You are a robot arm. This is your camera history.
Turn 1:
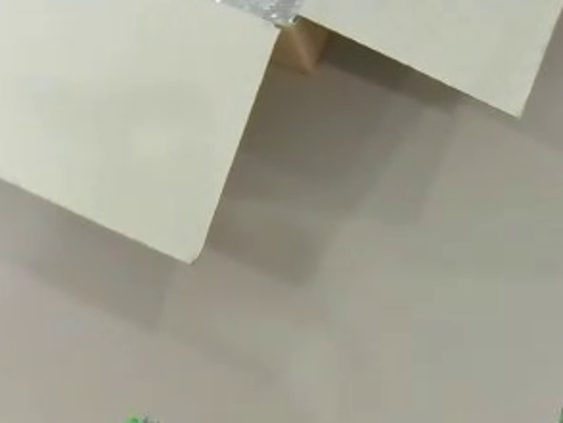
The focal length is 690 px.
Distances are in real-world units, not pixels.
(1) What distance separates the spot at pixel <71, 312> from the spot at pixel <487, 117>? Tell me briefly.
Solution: Approximately 28.8 cm.
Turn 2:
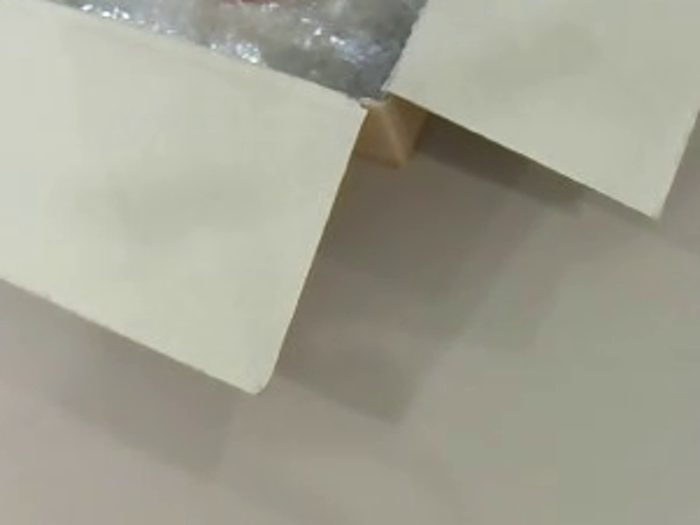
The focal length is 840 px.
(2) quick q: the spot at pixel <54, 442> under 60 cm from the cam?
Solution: Yes
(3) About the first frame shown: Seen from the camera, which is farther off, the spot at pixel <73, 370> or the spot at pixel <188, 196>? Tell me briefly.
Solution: The farther one is the spot at pixel <73, 370>.
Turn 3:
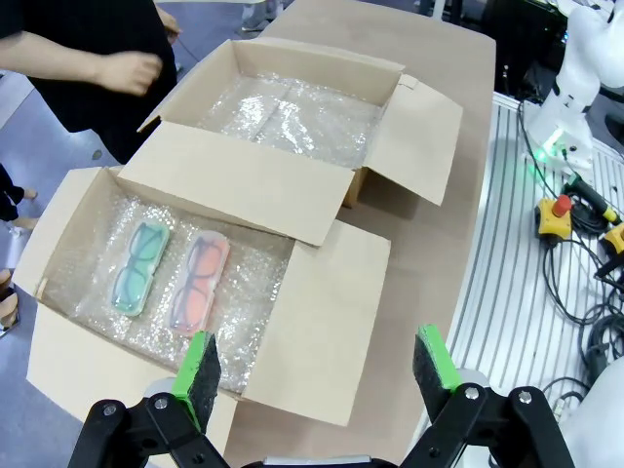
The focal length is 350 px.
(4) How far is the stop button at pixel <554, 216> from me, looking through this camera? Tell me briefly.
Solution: Close to 65.2 cm.
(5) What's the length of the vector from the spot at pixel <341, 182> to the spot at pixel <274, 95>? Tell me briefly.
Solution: Around 32.8 cm.
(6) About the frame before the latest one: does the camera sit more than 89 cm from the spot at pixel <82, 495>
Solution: No
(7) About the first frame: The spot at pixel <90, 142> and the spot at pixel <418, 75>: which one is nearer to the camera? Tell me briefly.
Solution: Closer: the spot at pixel <90, 142>
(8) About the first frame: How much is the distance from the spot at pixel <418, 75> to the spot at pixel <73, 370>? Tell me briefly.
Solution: Looks like 28.6 cm.
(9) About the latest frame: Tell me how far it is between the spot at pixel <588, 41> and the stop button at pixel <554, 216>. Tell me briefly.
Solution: It's about 40.9 cm.
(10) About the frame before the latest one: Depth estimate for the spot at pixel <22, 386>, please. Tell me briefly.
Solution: Estimated at 44.3 cm.
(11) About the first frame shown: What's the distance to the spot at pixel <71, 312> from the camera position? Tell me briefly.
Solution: About 43.3 cm from the camera.
